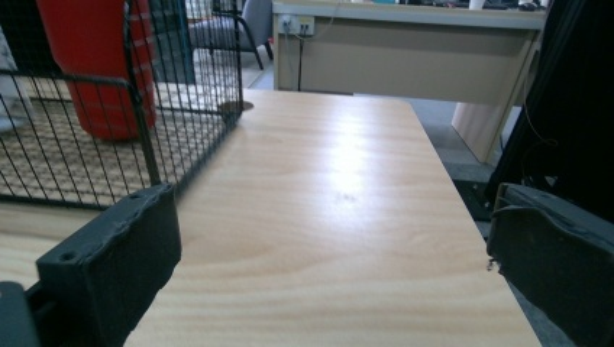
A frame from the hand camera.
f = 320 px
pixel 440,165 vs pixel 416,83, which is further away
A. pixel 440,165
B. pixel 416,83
B.
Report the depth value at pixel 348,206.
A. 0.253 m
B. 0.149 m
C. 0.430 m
A.
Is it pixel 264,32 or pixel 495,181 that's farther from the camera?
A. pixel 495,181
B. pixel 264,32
B.
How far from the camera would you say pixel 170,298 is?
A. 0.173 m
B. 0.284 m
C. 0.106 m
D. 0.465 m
A.
